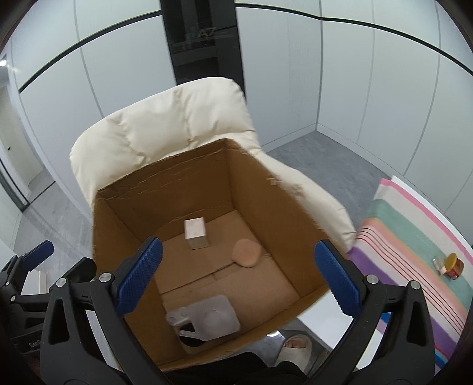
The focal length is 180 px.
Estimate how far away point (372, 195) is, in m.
0.952
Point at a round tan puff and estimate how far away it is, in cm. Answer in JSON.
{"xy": [246, 252], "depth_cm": 37.2}
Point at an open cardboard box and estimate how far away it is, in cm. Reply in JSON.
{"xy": [254, 181], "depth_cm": 30.0}
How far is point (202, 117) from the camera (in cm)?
45.5
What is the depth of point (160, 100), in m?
0.413
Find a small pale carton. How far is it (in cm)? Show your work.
Location: (196, 232)
Edges: (184, 236), (206, 231)
Apparent size = √((206 − 184)² + (236 − 231)²) = 23 px
True size ≈ 4.9 cm
Depth = focal length × true size / apparent size = 180 × 4.9 / 23 = 38.3 cm
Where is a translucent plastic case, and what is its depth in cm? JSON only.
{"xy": [213, 317], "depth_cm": 27.9}
